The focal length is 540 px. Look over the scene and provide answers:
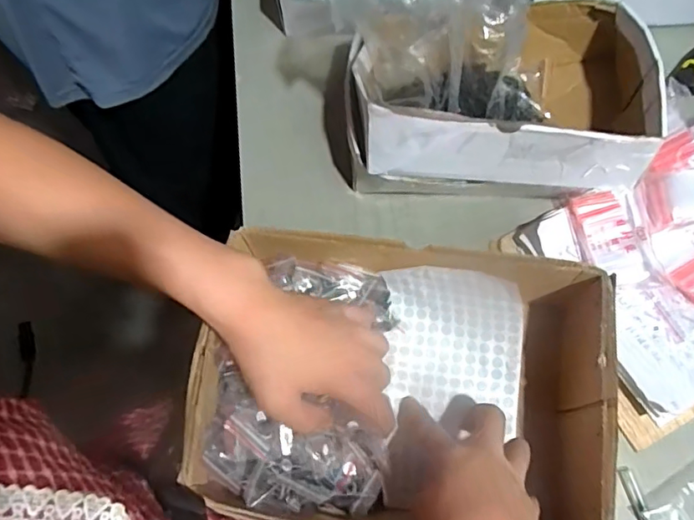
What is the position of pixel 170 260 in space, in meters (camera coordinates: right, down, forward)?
(-0.115, 0.001, 0.357)

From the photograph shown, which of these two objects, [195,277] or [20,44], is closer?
[195,277]

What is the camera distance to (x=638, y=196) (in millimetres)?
506

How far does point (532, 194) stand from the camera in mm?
531

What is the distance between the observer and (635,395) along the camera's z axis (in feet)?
1.45

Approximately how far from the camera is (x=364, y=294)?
0.47 meters

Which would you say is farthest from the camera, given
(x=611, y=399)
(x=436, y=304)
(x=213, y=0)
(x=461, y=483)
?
(x=213, y=0)

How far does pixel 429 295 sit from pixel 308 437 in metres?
0.16

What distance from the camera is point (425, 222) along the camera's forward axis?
545 mm

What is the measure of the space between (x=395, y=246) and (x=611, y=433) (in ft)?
0.68

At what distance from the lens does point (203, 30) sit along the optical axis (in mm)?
723

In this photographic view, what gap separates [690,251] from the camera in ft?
1.58

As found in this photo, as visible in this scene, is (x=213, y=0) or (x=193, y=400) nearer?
(x=193, y=400)

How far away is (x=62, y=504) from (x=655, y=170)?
0.54m

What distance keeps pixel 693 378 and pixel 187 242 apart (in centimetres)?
43.3

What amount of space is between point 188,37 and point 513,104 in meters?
0.44

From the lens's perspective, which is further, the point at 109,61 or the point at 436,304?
the point at 109,61

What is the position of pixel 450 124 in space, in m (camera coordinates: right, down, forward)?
(0.081, -0.105, 0.426)

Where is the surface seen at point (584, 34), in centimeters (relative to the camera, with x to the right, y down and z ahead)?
(21.7, -20.4, 49.5)

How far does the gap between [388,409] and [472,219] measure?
0.21m

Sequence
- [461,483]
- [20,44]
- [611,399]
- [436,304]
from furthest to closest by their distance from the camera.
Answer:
[20,44], [436,304], [611,399], [461,483]

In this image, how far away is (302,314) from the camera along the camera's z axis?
383 millimetres

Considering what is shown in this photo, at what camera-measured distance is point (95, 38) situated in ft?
2.05
